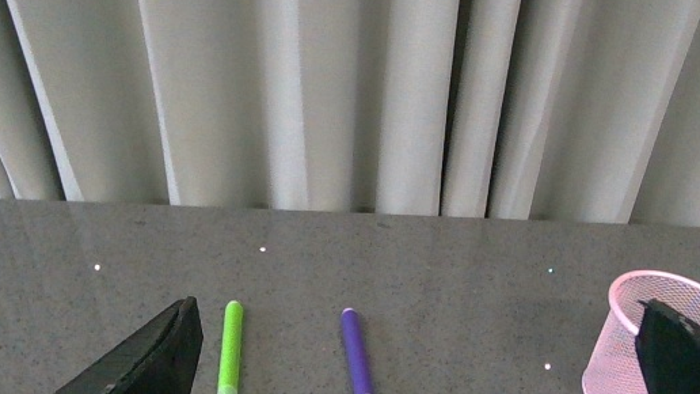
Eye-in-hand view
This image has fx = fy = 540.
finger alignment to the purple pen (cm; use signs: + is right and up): -1, -26
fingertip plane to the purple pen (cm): 24
